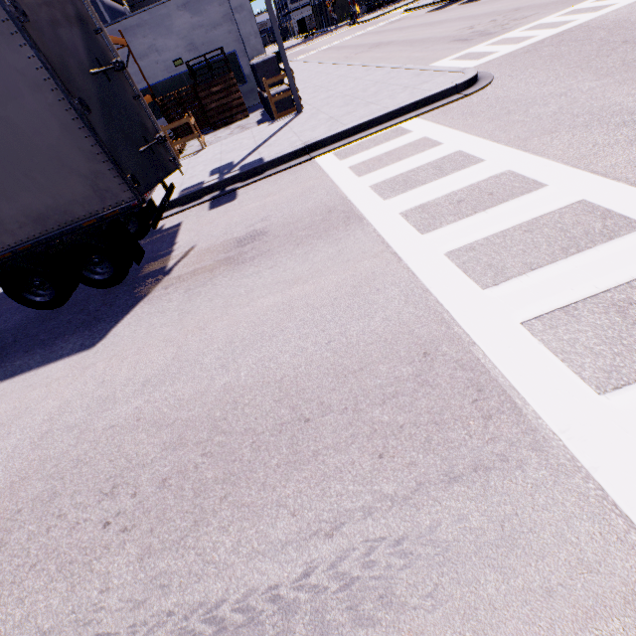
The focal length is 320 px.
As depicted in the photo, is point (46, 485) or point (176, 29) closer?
point (46, 485)

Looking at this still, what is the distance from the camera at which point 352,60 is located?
20.7m

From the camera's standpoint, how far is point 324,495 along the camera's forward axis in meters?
2.43

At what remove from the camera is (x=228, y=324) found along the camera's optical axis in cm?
433

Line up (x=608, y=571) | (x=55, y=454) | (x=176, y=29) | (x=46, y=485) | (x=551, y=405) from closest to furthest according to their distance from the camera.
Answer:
1. (x=608, y=571)
2. (x=551, y=405)
3. (x=46, y=485)
4. (x=55, y=454)
5. (x=176, y=29)

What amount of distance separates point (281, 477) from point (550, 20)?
17.8m

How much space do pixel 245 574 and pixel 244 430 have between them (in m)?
1.11

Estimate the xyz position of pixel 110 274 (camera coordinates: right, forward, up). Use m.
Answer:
(-4.03, 6.18, 0.84)

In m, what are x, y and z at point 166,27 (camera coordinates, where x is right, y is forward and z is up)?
(-7.36, 15.45, 14.13)

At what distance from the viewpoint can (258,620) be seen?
2.02 m

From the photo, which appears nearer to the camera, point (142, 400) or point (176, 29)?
point (142, 400)

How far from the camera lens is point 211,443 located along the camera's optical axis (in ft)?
10.0

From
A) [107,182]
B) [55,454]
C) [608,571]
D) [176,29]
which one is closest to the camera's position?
[608,571]

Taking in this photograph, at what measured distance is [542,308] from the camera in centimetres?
304

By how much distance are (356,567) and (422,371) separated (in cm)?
160

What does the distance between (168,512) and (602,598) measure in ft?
9.69

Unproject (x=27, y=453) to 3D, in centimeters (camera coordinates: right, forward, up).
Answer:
(-338, 370, -158)

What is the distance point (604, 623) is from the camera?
5.28ft

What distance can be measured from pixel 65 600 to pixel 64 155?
5.56m

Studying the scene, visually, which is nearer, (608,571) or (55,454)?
(608,571)

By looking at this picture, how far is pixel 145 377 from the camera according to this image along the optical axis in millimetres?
4055

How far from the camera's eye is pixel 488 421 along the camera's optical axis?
2455 millimetres

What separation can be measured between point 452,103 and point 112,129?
7.88 meters
